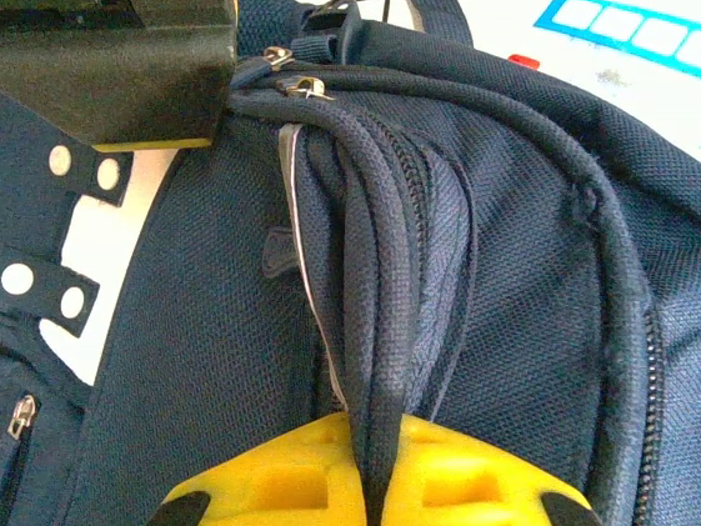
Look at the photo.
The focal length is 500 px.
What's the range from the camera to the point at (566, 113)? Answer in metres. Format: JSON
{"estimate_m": 0.162}

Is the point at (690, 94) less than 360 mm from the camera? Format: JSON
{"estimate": true}

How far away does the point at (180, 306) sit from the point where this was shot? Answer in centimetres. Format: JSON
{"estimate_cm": 17.7}

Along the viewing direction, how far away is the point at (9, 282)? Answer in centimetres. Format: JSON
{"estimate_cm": 23.3}

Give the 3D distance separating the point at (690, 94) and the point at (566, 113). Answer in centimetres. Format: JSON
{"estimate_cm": 9.7}

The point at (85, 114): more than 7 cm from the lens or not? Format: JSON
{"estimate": true}

